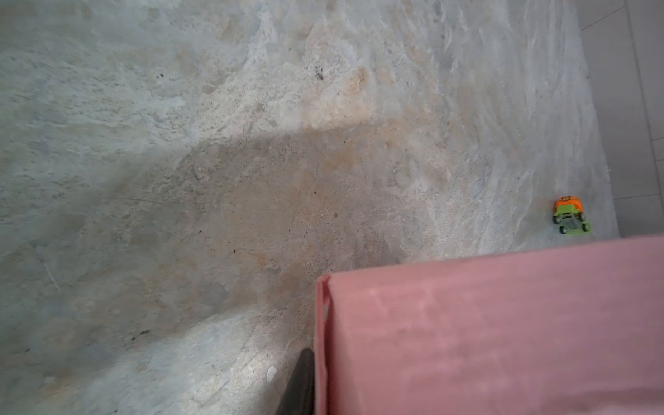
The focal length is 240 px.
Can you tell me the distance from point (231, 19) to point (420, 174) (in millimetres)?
202

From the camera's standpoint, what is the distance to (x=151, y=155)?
0.14 m

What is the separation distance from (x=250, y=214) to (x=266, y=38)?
0.13 metres

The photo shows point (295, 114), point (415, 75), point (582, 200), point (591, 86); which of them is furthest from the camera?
point (591, 86)

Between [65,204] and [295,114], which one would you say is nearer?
[65,204]

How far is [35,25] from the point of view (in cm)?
12.6

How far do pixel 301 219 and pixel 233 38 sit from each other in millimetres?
131

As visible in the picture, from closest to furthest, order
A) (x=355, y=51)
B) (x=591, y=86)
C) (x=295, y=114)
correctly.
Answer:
(x=295, y=114), (x=355, y=51), (x=591, y=86)

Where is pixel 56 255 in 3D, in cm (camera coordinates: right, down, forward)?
(-14.4, 2.3, 11.7)

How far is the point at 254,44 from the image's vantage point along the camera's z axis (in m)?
0.18

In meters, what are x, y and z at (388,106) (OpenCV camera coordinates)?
(0.054, -0.090, 0.241)

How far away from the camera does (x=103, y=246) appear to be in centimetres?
12.7

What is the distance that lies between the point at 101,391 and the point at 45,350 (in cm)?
3.4

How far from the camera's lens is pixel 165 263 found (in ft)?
0.46

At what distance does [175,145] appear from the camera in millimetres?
150

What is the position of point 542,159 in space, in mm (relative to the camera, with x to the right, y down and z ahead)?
(315, -66, 380)

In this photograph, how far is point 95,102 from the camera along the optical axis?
0.13m

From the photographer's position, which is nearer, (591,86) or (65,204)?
(65,204)

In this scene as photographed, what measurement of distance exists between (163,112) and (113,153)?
1.43 inches

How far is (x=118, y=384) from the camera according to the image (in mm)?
122

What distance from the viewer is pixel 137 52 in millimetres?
146

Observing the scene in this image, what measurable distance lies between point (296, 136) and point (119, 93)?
0.359 ft
